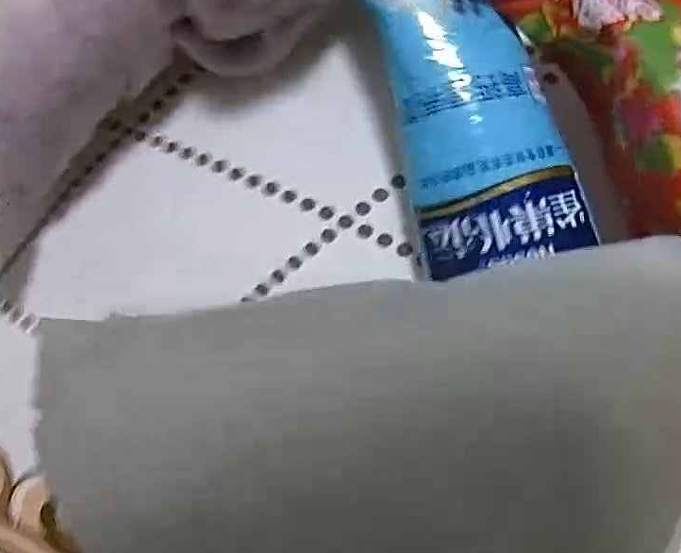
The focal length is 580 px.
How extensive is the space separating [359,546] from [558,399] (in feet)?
0.112

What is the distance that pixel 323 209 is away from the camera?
12.9 centimetres

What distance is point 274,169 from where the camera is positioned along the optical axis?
0.132 metres

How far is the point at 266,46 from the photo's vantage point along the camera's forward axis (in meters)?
0.123

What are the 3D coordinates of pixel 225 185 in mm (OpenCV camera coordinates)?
(-27, -22, 135)

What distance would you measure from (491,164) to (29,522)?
15.8cm

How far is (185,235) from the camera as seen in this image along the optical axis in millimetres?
137

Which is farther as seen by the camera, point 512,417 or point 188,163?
point 188,163

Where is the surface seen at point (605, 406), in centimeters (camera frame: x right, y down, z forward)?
(3.5, 1.6, 6.9)

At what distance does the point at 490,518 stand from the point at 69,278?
0.123 metres

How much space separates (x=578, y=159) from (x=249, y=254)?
7.6 centimetres

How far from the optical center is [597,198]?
4.53 inches

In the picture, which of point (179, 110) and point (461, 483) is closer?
point (461, 483)

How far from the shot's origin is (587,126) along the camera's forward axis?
11.7 centimetres

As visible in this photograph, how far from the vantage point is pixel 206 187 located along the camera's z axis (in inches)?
5.35

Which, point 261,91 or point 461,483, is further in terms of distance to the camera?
point 261,91

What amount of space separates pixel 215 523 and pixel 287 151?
8.4cm

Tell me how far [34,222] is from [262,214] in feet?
0.231

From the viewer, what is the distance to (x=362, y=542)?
74mm

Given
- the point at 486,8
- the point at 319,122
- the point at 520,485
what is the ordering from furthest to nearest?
the point at 319,122, the point at 486,8, the point at 520,485

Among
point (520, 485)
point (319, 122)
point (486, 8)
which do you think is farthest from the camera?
point (319, 122)

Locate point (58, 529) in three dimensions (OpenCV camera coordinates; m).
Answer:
(-0.085, 0.068, 0.144)

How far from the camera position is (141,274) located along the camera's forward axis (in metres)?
0.139
